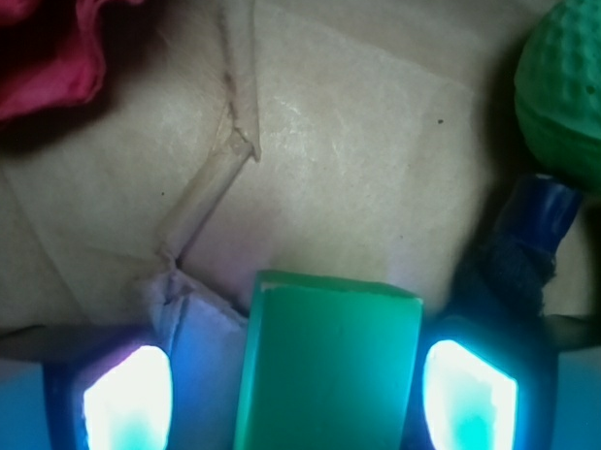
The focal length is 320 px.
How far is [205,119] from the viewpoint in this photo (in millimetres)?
62

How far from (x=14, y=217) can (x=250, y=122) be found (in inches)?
2.05

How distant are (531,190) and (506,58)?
0.035 m

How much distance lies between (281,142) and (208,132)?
15 mm

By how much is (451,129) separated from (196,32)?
5.9 cm

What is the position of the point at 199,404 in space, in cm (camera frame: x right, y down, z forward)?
(-2.2, 3.9, 6.6)

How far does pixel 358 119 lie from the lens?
0.069m

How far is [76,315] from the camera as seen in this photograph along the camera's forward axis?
62 millimetres

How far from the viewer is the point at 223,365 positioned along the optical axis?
67mm

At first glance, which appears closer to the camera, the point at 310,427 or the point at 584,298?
the point at 310,427

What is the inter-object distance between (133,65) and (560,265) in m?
0.110

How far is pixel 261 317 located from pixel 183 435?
0.119 ft

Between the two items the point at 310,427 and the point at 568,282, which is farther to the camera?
the point at 568,282

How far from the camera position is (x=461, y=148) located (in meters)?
0.074

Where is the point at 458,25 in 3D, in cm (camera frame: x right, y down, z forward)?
(3.6, -4.6, 7.1)

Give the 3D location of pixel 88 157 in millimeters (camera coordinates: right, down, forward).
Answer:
(-42, -13, 60)

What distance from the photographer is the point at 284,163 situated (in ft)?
0.215

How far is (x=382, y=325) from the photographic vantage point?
61mm

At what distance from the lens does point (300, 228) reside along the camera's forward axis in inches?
2.62

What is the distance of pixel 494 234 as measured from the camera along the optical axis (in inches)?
2.72
